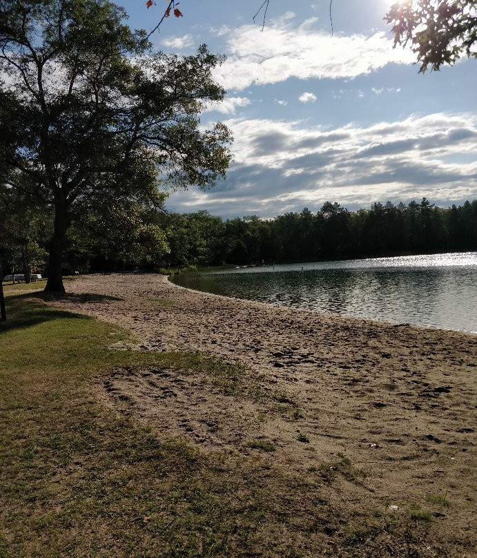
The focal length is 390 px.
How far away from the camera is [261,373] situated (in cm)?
909

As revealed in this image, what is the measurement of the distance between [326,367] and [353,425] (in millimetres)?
3519

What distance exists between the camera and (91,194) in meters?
20.3

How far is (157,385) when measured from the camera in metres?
7.92

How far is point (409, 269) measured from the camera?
59.2m

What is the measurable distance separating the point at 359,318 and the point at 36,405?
15.1 m

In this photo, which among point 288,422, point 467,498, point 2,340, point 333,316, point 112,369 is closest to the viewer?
point 467,498

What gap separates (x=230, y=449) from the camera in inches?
211

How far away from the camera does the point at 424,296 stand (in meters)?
26.9

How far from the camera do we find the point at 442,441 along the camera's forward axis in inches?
227

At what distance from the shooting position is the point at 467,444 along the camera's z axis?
5.65 meters

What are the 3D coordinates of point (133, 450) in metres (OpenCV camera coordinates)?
(-1.41, 2.30, 5.22)

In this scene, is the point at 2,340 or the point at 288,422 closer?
the point at 288,422

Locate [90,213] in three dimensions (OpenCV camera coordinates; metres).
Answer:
(-8.36, -3.71, 21.92)

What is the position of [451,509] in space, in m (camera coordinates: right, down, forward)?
(2.26, 2.44, 4.12)

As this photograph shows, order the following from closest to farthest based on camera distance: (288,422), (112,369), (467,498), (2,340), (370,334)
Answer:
(467,498) → (288,422) → (112,369) → (2,340) → (370,334)

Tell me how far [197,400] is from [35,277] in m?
50.6

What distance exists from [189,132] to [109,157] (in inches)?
249

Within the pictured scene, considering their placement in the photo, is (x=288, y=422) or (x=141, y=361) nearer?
(x=288, y=422)

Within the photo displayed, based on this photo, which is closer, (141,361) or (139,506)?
(139,506)

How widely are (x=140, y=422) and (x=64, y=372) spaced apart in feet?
10.4

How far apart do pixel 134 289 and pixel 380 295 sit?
21.1 meters

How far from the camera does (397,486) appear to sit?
4.57 m
